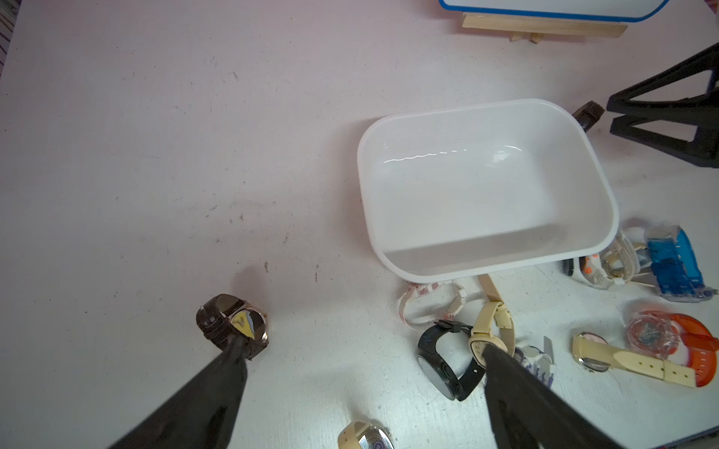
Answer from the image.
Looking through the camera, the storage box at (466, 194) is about 30.7 centimeters away.
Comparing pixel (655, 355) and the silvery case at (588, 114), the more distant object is the silvery case at (588, 114).
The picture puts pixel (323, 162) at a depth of 31.5 centimeters.
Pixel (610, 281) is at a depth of 25.2 centimeters.
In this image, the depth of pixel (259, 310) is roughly 25.6 centimeters.
